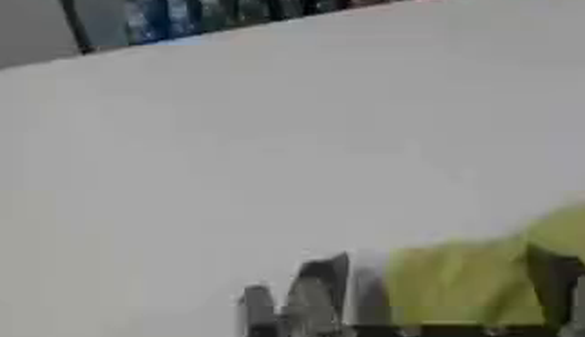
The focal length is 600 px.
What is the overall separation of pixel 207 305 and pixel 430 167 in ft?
0.395

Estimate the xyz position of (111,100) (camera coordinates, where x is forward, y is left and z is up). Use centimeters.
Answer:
(41.8, 11.6, 4.6)

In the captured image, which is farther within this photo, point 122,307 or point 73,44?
point 73,44

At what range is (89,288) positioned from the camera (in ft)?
0.900

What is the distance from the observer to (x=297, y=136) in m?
0.339

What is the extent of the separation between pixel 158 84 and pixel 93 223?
0.461ft

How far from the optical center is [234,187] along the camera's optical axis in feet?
1.026

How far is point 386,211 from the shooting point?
10.70 inches

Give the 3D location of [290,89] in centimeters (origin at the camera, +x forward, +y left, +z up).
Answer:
(38.5, 0.0, 5.0)

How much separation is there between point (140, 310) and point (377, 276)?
9.6 centimetres

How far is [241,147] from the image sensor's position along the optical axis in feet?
1.120

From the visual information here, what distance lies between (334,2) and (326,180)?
3.151 ft

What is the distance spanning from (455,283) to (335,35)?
258 mm

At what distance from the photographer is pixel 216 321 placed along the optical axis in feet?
0.799

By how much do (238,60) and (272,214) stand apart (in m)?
0.174

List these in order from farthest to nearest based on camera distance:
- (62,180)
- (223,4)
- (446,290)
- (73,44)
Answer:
(73,44) → (223,4) → (62,180) → (446,290)

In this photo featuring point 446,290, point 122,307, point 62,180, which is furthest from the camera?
point 62,180

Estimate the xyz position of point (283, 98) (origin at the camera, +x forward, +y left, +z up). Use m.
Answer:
(0.376, 0.004, 0.043)

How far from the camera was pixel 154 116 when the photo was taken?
390mm

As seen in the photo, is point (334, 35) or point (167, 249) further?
point (334, 35)

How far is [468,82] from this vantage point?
0.349m

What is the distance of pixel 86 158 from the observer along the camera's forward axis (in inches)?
14.31

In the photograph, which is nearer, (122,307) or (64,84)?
(122,307)
